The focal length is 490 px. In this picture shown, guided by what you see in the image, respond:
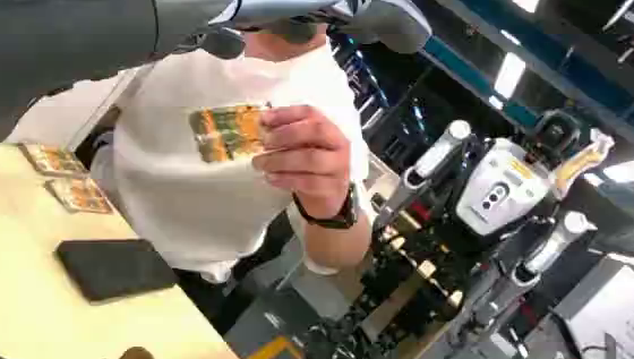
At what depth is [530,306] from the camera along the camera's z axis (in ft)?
25.70

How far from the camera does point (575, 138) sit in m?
2.03

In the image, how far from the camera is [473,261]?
6.840 ft

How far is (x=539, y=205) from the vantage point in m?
1.99

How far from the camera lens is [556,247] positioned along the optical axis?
6.391 feet

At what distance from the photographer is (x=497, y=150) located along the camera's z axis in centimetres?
199.7
